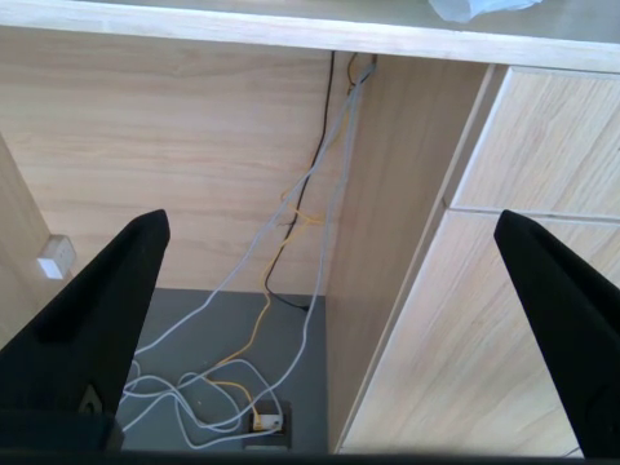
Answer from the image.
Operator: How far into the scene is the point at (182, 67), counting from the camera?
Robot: approx. 81.4 cm
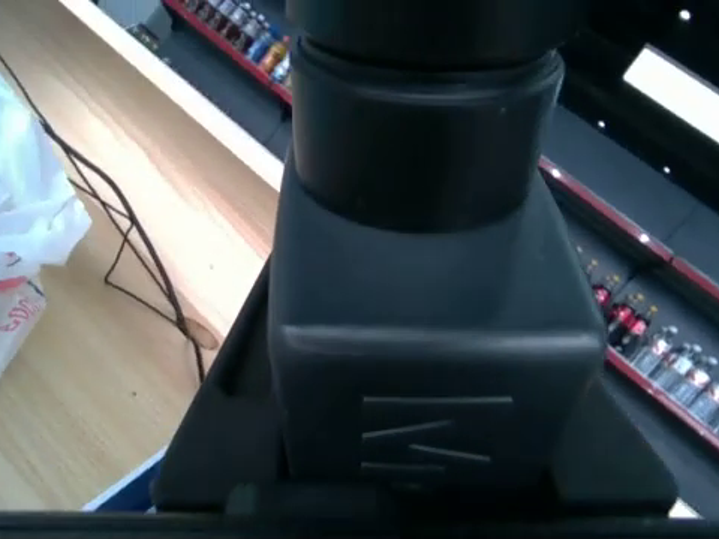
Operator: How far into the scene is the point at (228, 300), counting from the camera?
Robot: approx. 51.1 cm
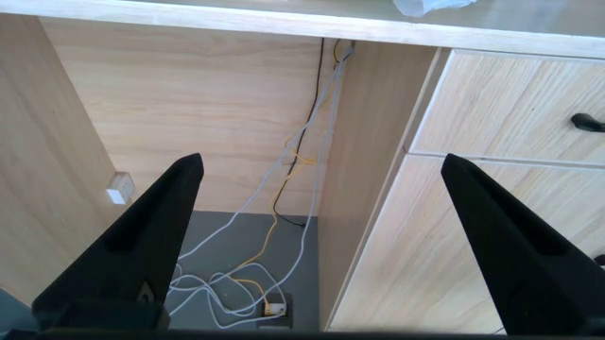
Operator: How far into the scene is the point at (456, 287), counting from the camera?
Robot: approx. 63.4 cm
